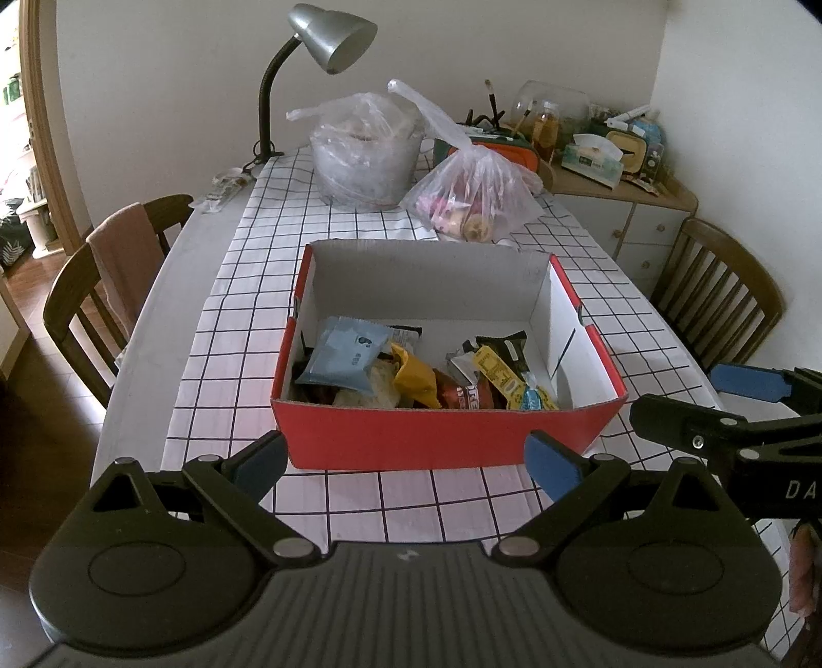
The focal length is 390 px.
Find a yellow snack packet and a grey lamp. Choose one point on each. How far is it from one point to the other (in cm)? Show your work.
Yellow snack packet: pixel (415, 381), depth ≈ 31.5 cm
Grey lamp: pixel (335, 38), depth ≈ 51.7 cm
Offset across the image ≈ 58.4 cm
Depth offset = 51.7 - 31.5 = 20.2 cm
Total distance = √(offset across the image² + depth offset²) = √(58.4² + 20.2²) = 61.8 cm
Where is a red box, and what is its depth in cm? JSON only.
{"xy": [458, 291], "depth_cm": 44.6}
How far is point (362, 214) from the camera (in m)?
0.66
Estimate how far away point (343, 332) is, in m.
0.33
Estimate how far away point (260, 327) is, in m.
0.45
